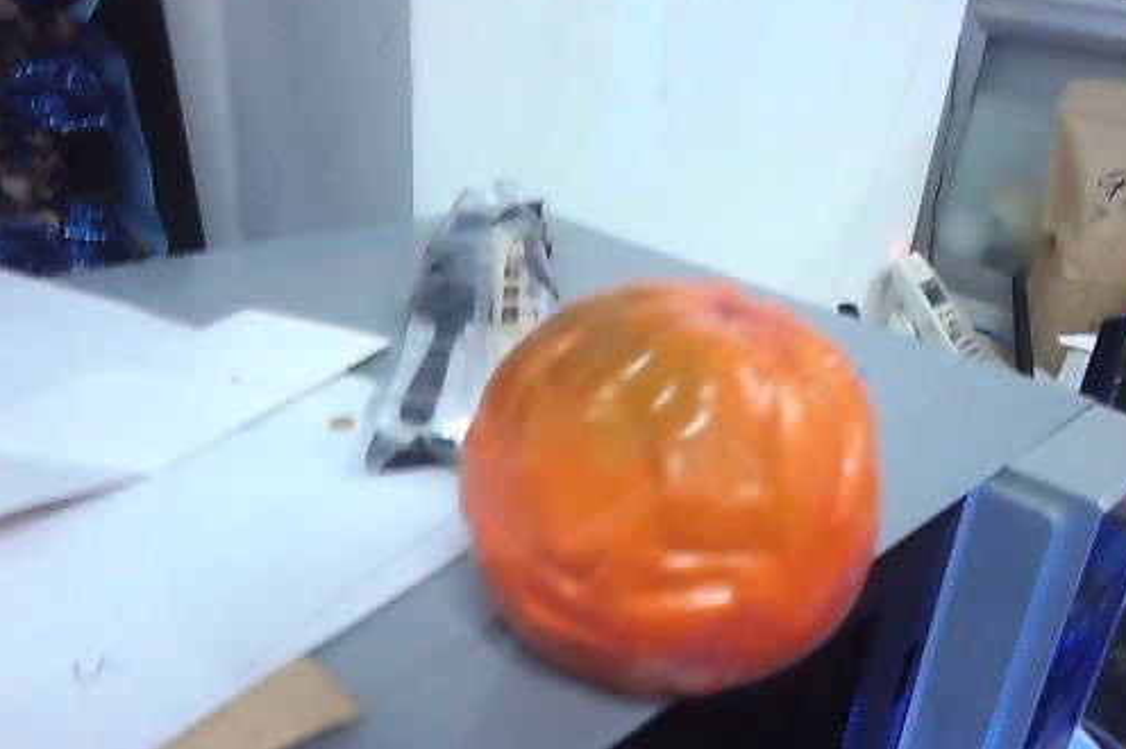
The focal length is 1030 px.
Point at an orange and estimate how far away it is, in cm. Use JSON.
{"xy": [668, 482], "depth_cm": 16.0}
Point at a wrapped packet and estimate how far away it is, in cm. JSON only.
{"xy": [455, 323], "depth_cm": 34.0}
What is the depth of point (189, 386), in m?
0.290
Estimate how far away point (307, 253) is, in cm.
41.1
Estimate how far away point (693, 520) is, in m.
0.161
